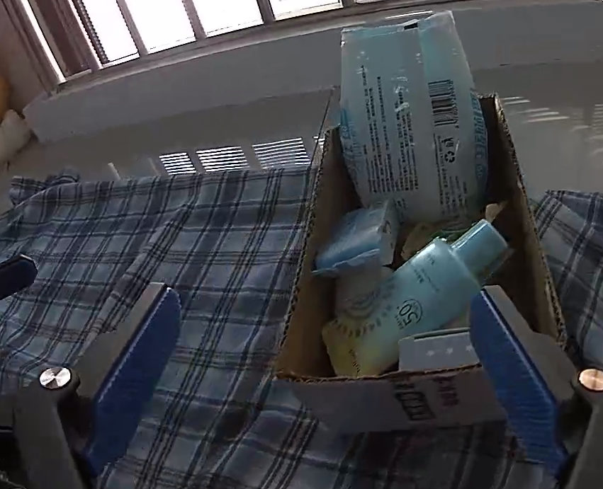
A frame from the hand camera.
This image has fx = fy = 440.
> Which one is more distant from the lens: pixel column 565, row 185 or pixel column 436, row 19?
I think pixel column 565, row 185.
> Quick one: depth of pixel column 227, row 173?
Roughly 477 mm.
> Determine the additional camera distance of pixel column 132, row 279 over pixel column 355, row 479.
Pixel column 132, row 279 sits 165 mm further back.
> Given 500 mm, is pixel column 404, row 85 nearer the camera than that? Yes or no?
Yes
